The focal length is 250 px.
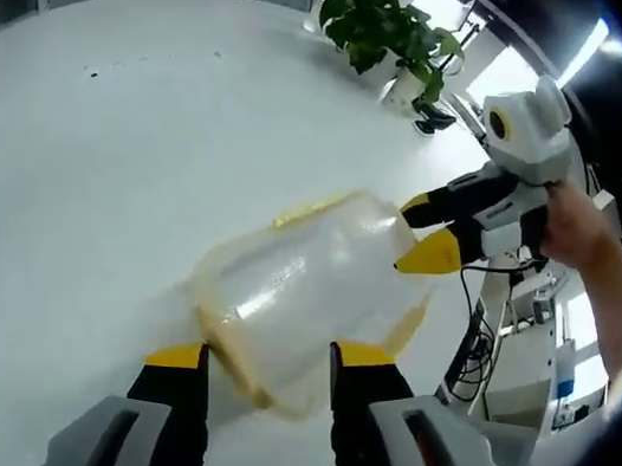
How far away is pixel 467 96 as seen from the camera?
10.557ft

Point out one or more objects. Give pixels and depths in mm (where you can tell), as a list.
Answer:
- clear plastic food container (308,286)
- potted plant (387,26): 385 mm

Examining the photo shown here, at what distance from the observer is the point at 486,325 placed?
0.50 metres

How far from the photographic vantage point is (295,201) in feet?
0.85

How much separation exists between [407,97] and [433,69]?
109 millimetres

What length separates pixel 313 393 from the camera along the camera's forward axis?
0.18m

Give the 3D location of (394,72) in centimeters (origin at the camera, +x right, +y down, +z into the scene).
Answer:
(21.9, -39.3, 50.6)

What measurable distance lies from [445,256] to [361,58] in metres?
0.54

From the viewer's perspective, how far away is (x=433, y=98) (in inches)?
20.81

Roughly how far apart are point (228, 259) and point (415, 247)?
144mm

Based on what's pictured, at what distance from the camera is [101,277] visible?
136 mm

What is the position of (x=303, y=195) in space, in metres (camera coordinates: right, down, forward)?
(-0.008, -0.040, 0.268)

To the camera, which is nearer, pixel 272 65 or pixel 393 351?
pixel 393 351

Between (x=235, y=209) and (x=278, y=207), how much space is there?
0.144ft

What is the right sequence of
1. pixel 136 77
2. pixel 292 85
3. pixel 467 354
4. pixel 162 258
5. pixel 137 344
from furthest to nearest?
1. pixel 467 354
2. pixel 292 85
3. pixel 136 77
4. pixel 162 258
5. pixel 137 344

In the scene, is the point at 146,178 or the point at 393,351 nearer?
the point at 146,178

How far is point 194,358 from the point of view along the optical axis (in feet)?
0.28

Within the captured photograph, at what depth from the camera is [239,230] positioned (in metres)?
0.21
